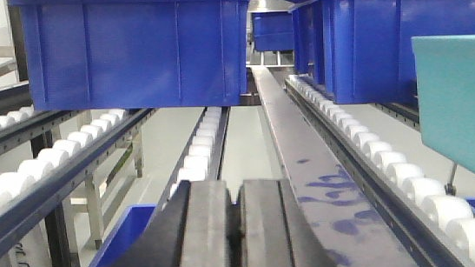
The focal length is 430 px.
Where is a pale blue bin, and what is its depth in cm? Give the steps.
Position in the image: (465, 71)
Edge pixels: (463, 36), (463, 165)
Size in pixels = 165 - 36 = 129 px
Real size ≈ 11.1 cm
Distance = focal length * real size / size in pixels = 430 * 11.1 / 129 = 37.0 cm
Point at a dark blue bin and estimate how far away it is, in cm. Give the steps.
Position in the image: (106, 50)
Edge pixels: (27, 51), (244, 48)
Size in pixels = sqrt((244 - 27)^2 + (51 - 48)^2) = 217 px
Real size ≈ 31.8 cm
Distance = focal length * real size / size in pixels = 430 * 31.8 / 217 = 63.0 cm
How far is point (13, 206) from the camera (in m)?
0.333
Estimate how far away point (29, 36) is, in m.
0.629
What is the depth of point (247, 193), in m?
0.103
